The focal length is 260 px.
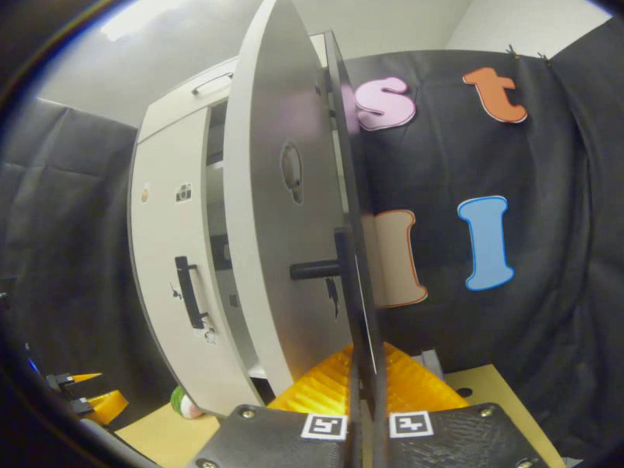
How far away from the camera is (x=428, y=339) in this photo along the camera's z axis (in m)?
0.674

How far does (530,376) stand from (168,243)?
129.2 centimetres

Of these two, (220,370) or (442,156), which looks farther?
(442,156)

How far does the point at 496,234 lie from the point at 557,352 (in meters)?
0.662

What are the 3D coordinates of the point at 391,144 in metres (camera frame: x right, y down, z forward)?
(0.228, -0.308, 0.683)

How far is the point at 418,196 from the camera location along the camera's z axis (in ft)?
2.170

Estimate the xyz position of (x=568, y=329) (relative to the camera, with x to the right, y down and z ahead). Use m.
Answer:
(0.914, 0.410, 0.488)

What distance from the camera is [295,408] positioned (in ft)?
0.252

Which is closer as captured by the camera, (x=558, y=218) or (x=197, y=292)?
(x=197, y=292)

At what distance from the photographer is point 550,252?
50.8 cm

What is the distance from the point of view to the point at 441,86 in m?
0.628

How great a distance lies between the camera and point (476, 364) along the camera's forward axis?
627mm

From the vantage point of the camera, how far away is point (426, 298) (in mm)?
668

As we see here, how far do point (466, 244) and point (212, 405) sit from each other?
853 mm

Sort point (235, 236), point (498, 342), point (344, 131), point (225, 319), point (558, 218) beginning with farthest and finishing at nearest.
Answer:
point (498, 342) > point (558, 218) > point (225, 319) > point (344, 131) > point (235, 236)

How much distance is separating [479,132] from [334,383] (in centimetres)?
82.4

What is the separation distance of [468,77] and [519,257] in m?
0.727

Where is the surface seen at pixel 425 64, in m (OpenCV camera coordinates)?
(0.361, -0.718, 0.650)

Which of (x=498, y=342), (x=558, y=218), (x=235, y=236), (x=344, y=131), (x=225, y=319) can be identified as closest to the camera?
(x=235, y=236)

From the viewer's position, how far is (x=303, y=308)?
0.488 feet

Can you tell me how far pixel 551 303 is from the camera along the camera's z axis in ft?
1.681

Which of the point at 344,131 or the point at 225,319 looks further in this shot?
the point at 225,319

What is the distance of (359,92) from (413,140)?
0.915 ft
